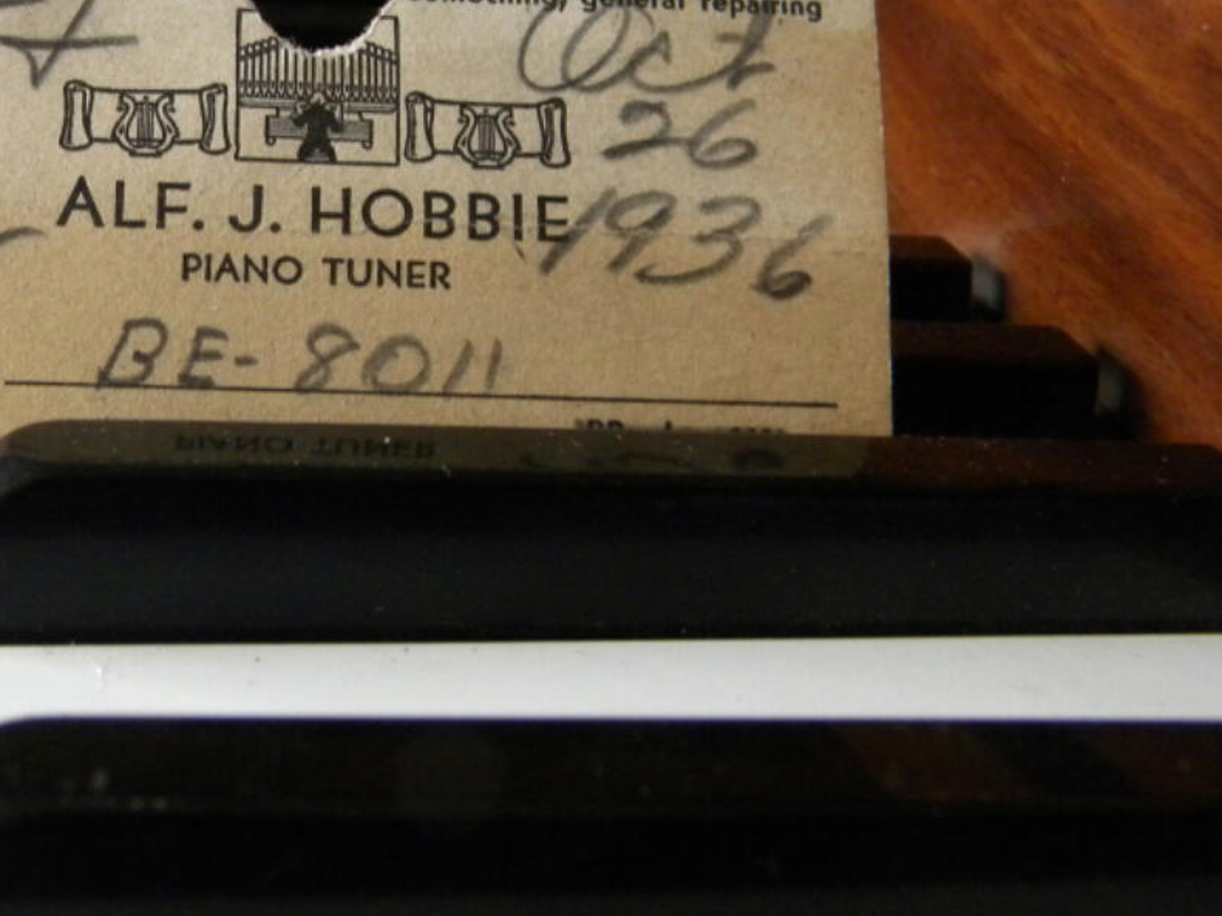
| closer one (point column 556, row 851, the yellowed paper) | point column 556, row 851 |
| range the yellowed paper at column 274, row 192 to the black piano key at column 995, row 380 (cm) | 6.3 |
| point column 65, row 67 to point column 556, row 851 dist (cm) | 7.9 |
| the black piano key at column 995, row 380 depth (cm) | 22.9 |
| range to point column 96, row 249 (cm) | 22.2 |
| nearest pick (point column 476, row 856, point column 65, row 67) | point column 476, row 856 |
